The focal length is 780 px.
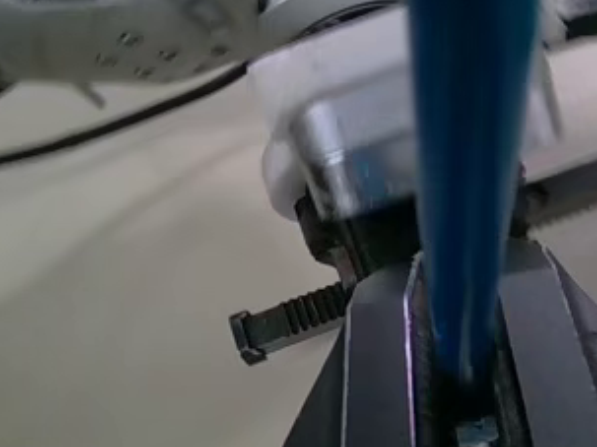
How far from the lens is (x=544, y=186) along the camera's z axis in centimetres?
17.9

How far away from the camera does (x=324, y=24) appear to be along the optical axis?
184 mm

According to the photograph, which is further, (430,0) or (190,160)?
(190,160)

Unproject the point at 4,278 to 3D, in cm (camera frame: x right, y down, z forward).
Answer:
(-10.3, 2.0, 28.7)

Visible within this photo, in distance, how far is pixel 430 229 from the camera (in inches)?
2.36

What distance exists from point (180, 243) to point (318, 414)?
8.54 inches

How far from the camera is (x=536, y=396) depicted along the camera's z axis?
0.064m

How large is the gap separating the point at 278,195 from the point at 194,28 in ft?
0.177

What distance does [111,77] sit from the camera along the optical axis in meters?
0.227

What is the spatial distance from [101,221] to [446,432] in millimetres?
240

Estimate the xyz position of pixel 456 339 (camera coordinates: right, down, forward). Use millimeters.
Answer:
(14, 10, 69)

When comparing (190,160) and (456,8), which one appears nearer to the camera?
(456,8)

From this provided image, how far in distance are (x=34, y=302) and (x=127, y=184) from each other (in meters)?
0.054

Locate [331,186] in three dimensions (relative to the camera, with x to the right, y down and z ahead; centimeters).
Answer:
(0.7, -0.7, 15.5)

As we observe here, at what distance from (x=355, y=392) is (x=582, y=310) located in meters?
0.023

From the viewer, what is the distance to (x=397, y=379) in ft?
0.235

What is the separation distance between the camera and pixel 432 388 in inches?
2.79

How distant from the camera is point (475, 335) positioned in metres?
0.068

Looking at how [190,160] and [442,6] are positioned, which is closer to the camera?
[442,6]

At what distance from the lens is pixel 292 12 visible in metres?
0.188
